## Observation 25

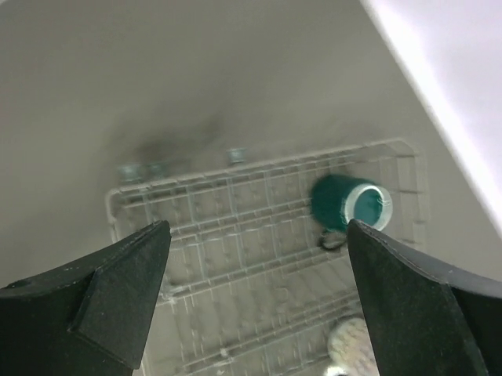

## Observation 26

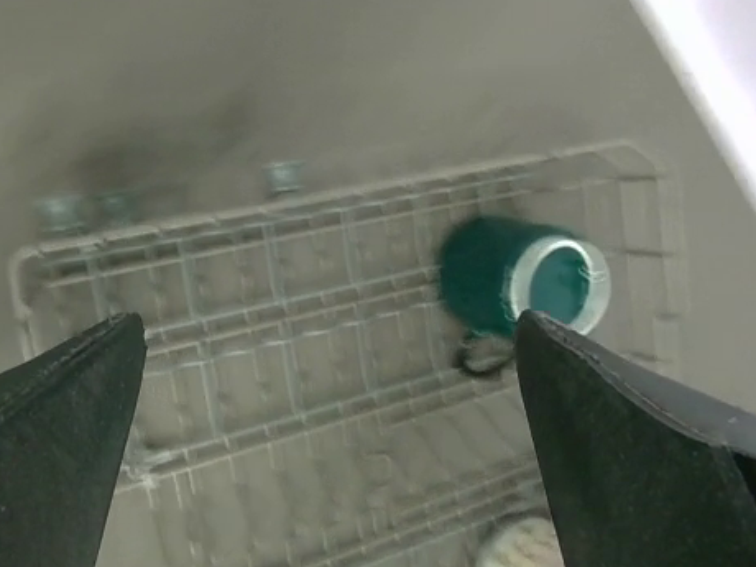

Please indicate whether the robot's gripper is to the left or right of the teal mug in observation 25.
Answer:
left
